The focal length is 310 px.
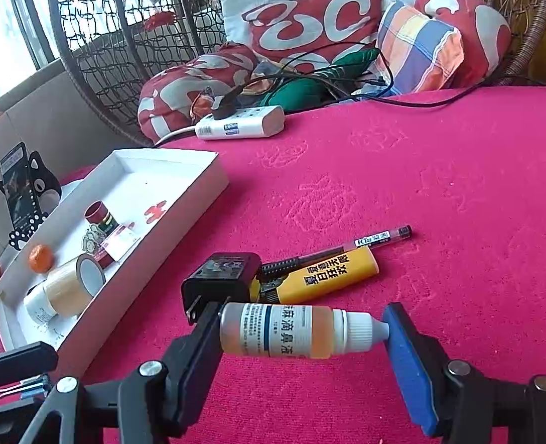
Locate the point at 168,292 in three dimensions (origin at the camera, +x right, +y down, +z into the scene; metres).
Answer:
(-0.091, 0.060, 0.251)

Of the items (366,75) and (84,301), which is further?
(366,75)

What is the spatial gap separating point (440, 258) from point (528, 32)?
1.305 ft

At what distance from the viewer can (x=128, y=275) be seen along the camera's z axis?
0.244 meters

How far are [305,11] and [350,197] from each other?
678 mm

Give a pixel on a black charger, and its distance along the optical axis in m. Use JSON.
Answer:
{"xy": [220, 284], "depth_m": 0.123}

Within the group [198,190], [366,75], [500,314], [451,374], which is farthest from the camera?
[366,75]

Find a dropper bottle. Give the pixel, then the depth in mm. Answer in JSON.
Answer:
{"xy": [293, 331], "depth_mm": 100}

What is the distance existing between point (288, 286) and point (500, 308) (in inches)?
5.37

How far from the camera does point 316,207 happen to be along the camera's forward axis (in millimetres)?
264

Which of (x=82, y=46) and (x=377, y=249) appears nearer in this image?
(x=377, y=249)

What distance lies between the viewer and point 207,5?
77.3 centimetres

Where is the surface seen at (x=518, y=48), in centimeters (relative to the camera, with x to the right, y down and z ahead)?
(34.8, -25.8, 28.8)

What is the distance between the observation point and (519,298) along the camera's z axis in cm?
14.0

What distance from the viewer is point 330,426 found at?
135 mm

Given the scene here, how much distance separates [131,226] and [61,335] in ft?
0.505

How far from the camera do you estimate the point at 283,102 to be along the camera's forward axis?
0.496 meters

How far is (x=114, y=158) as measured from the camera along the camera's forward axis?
45.0cm

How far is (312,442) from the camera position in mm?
132
